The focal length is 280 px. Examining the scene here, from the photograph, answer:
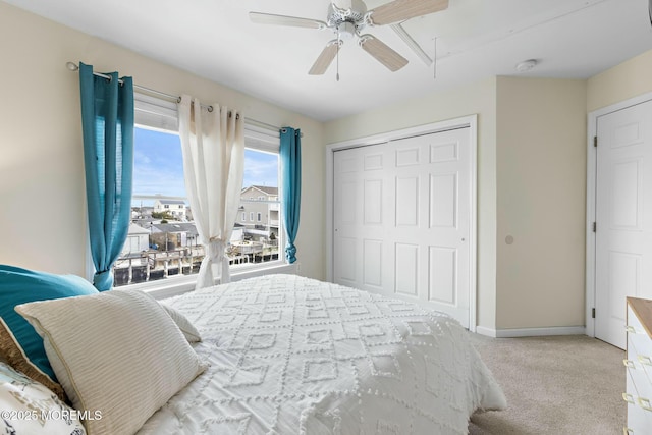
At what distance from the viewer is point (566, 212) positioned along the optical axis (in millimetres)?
2773

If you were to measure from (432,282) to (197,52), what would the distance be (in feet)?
10.8

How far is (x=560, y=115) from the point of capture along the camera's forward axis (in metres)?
2.77

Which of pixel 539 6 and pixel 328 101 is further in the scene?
pixel 328 101

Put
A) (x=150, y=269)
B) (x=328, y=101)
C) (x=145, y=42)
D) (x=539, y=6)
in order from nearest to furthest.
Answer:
1. (x=539, y=6)
2. (x=145, y=42)
3. (x=150, y=269)
4. (x=328, y=101)

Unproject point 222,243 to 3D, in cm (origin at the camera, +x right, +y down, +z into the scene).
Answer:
(-105, 27, 281)

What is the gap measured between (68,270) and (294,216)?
7.23 feet

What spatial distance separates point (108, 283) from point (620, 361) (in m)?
4.11

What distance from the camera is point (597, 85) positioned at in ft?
8.75

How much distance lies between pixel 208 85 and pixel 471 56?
246 cm

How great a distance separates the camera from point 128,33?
2045 millimetres

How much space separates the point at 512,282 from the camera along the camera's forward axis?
9.08 ft

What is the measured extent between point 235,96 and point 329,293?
7.83 ft

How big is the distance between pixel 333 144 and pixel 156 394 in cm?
366

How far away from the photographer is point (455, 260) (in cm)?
304

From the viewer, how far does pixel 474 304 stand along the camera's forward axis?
113 inches

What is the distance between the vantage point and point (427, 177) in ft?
10.6

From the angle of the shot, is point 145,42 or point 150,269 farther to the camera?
point 150,269

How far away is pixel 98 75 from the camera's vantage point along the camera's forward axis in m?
2.04

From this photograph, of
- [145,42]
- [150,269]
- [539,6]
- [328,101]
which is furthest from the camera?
[328,101]

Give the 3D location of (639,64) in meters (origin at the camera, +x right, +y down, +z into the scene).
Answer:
(2.64, -1.29, 2.33)

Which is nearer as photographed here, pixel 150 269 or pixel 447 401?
pixel 447 401

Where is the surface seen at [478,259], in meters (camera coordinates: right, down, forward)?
(1.58, 0.43, 2.86)
